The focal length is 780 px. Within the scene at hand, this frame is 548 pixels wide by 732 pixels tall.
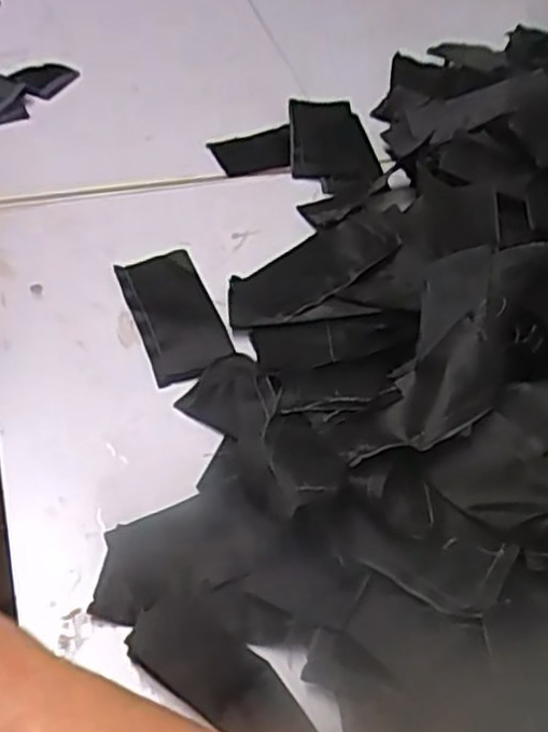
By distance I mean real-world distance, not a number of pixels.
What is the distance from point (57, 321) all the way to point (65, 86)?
324 mm

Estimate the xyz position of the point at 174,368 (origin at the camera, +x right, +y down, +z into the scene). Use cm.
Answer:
(-6.2, 0.2, 50.4)

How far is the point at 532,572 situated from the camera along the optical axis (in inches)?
15.53

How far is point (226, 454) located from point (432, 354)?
0.132 m

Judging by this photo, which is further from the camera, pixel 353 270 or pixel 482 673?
pixel 353 270

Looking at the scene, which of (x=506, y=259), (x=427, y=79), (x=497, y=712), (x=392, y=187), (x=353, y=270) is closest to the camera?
(x=497, y=712)

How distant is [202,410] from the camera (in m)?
0.480

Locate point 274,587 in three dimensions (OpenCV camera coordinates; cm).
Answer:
(0.0, 11.1, 38.9)

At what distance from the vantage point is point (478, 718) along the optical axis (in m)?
0.346

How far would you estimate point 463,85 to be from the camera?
699mm

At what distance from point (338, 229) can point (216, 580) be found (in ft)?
0.946

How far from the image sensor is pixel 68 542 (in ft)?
1.367

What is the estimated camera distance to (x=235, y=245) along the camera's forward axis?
59.6 cm

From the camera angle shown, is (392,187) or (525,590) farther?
(392,187)

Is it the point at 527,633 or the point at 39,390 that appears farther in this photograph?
the point at 39,390

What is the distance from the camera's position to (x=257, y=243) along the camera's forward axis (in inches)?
23.62

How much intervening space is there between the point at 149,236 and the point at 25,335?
11.9 centimetres

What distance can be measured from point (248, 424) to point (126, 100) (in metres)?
0.426

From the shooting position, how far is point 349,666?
1.186ft

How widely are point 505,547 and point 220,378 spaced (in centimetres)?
19.9

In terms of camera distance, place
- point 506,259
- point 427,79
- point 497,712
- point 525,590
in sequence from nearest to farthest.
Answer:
1. point 497,712
2. point 525,590
3. point 506,259
4. point 427,79

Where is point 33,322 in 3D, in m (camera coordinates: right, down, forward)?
(-0.158, -0.028, 0.530)

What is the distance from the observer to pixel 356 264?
21.82 inches
